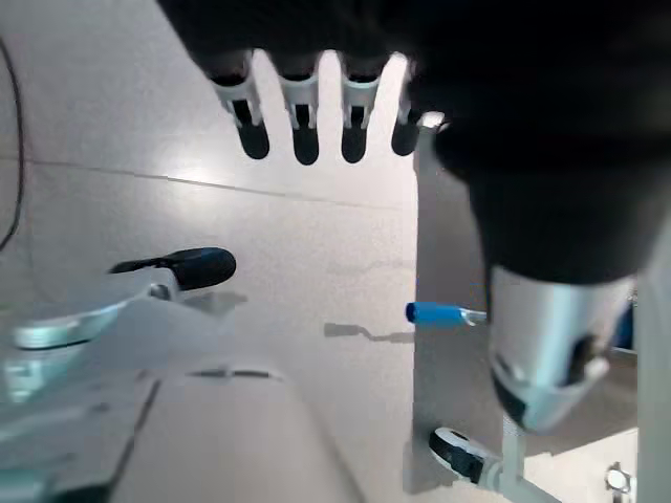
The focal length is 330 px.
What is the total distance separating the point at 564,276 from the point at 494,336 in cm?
3.5

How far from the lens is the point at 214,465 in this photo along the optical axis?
0.13 m

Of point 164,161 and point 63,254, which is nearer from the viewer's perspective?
point 63,254

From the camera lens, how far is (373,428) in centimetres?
72.8

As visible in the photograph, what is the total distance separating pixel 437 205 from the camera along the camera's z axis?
82.7 cm

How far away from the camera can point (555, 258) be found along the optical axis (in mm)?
75

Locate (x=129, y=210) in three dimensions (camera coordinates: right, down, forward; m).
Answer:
(-0.356, -0.096, 0.552)

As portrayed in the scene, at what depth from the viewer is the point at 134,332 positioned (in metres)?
0.22

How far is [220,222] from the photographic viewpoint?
24.03 inches

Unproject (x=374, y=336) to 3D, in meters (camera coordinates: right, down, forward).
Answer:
(0.072, 0.157, 0.743)

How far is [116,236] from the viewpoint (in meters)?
0.54

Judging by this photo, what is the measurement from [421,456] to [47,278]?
2.676ft

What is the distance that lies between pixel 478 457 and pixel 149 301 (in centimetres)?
66.3

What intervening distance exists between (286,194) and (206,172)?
0.15 metres

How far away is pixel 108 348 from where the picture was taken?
20.0 cm

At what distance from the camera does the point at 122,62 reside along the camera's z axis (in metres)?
0.56

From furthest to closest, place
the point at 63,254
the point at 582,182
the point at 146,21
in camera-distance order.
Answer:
the point at 146,21, the point at 63,254, the point at 582,182

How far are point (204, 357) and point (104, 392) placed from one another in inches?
2.19

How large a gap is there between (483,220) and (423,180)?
771 mm

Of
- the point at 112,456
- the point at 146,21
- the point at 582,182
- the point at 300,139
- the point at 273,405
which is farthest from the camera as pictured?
the point at 146,21

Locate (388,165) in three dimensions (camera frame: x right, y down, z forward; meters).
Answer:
(0.106, -0.239, 0.764)

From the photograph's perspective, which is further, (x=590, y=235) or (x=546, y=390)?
(x=546, y=390)

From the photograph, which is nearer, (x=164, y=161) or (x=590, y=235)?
(x=590, y=235)
